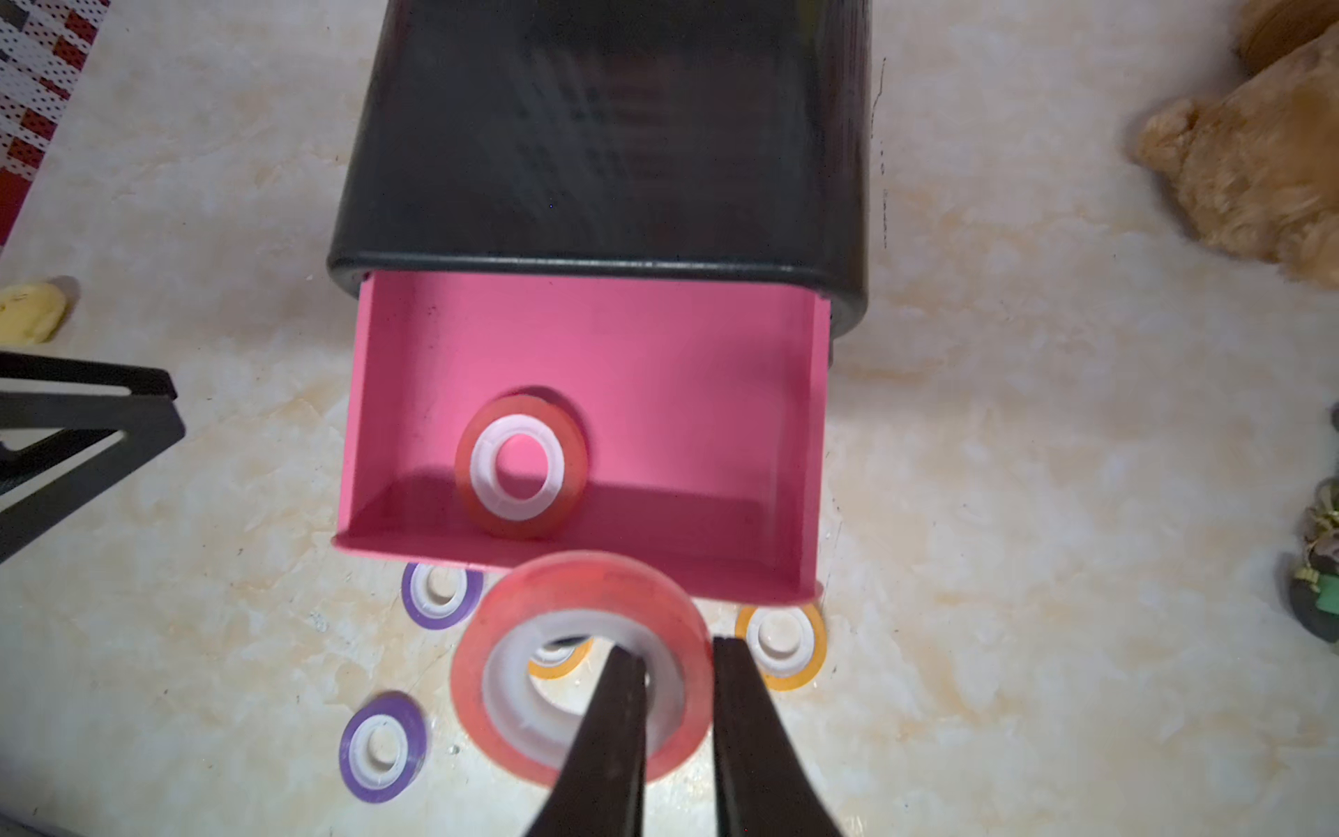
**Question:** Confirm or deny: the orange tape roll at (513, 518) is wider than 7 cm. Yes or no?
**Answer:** No.

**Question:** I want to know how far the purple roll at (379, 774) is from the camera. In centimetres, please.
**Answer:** Approximately 30.3 cm.

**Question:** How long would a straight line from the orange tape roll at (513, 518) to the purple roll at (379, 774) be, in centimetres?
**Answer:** Approximately 24.3 cm.

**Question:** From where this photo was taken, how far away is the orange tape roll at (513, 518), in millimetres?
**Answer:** Approximately 193 mm.

